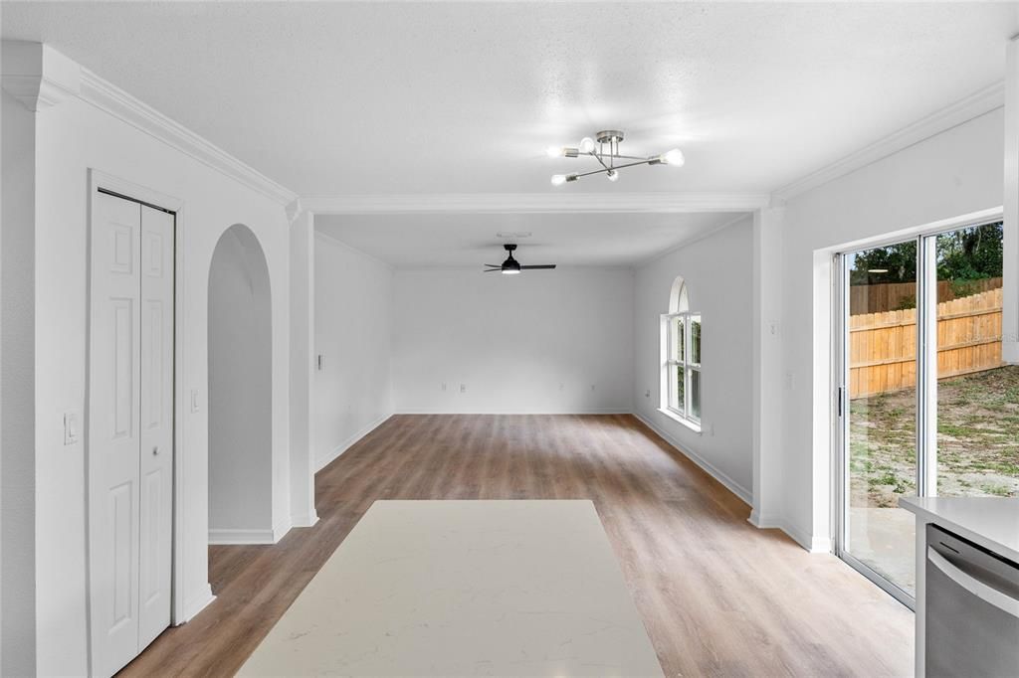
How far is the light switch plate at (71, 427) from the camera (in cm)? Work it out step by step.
Endpoints: (70, 412), (71, 445)
Real span ≈ 12.2 cm
Span in pixels = sqrt((71 - 70)^2 + (445 - 412)^2) = 33 px
Focal length ≈ 580 px
Distance from the camera = focal length * real span / span in pixels = 580 * 12.2 / 33 = 214.4 cm
